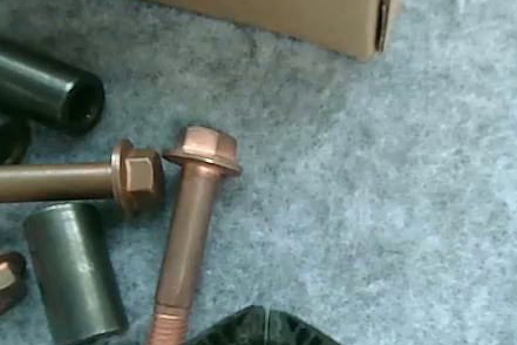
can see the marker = Nope.
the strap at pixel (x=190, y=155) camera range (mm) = Strap not visible.
bolt (x, y) = (x=186, y=244)
the sleeve at pixel (x=77, y=274) major axis length (mm) = 35
